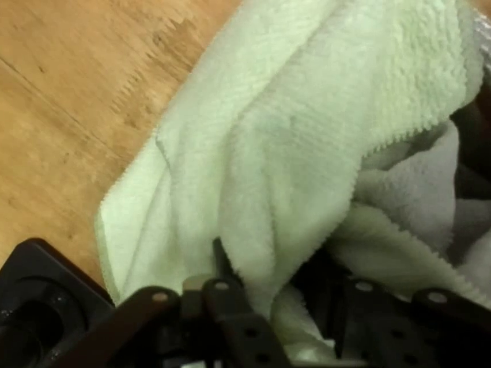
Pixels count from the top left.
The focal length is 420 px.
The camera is 211 millimetres above the table.
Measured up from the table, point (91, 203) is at 0 millimetres.
